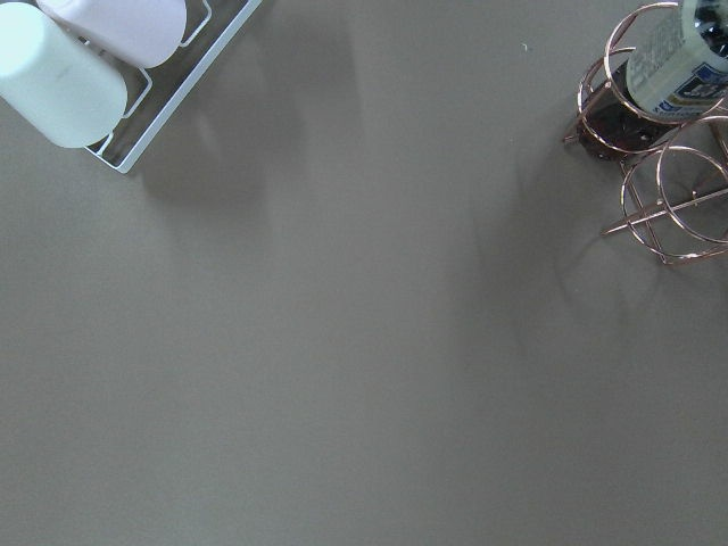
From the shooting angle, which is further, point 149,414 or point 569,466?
point 149,414

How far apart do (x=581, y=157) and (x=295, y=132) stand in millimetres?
256

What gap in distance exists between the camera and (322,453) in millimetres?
447

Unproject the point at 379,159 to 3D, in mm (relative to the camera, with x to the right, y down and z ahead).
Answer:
(13, -104, 475)

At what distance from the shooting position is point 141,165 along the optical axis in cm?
48.9

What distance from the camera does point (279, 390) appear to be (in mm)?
456

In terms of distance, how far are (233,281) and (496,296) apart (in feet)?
0.755

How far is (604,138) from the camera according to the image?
1.410 feet

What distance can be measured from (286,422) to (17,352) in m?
0.253

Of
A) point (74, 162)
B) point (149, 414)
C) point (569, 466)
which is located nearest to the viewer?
point (569, 466)

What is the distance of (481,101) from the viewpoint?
475 mm

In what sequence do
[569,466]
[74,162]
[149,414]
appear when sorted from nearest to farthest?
[569,466] < [149,414] < [74,162]

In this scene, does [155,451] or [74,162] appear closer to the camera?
[155,451]

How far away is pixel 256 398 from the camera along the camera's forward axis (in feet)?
1.498

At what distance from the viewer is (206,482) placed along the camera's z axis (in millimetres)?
450

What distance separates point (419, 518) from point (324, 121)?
0.353 meters

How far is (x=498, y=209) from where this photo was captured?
18.21 inches

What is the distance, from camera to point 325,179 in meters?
0.476

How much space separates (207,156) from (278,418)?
0.244 m

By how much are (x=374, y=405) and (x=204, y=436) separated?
0.149 m

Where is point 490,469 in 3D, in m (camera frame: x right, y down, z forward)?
(0.104, 0.159, 0.437)

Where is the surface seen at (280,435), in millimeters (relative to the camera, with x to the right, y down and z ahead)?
(-72, 136, 451)

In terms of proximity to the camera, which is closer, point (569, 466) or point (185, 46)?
point (569, 466)
